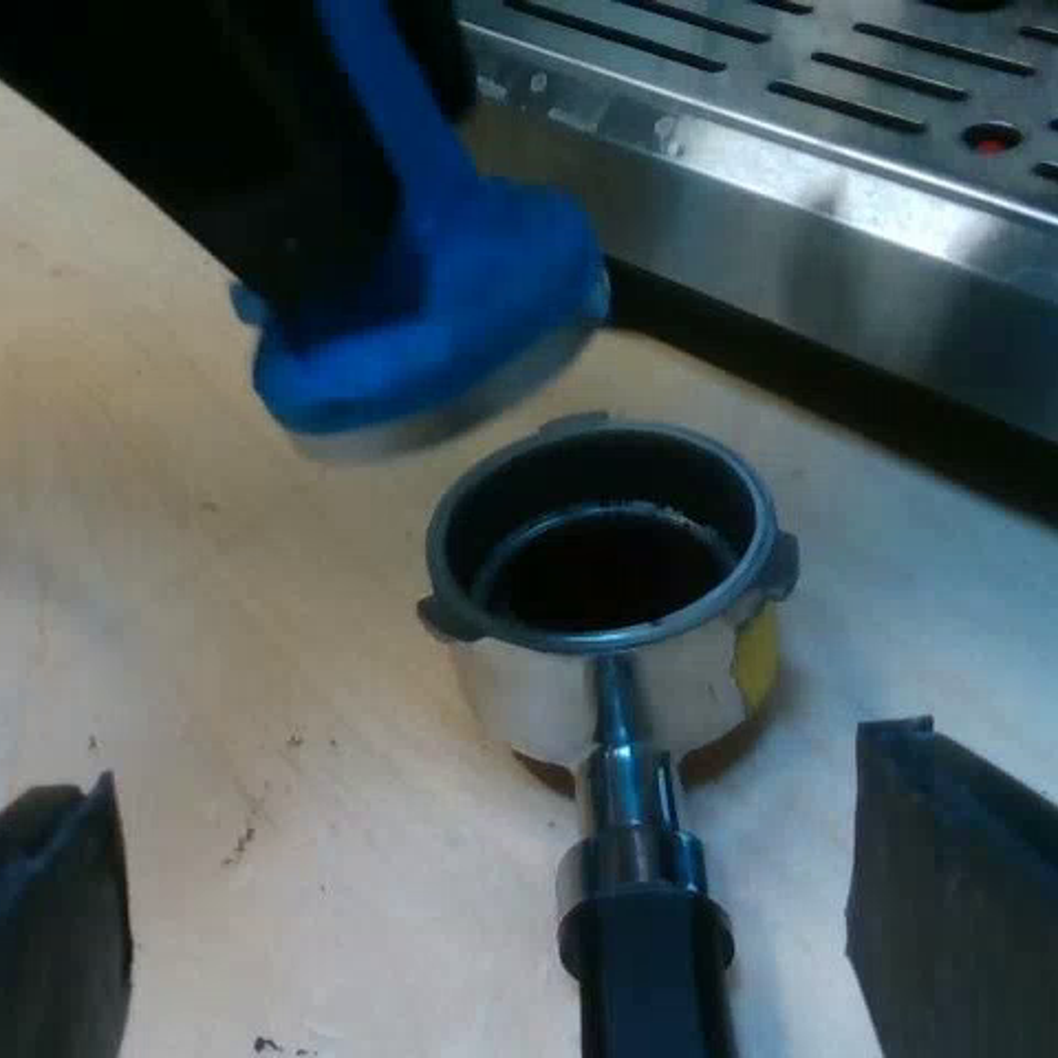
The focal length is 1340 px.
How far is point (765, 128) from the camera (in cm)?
27.8
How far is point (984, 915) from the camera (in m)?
0.087
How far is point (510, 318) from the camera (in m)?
0.167
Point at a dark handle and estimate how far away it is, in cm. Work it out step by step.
Location: (649, 953)
Edges: (575, 978), (725, 972)
Size in the image = √((725 - 575)² + (978 - 972)²) = 150 px
Actual size ≈ 2.1 cm
Distance = focal length · actual size / size in the image = 1340 · 2.1 / 150 = 18.8 cm
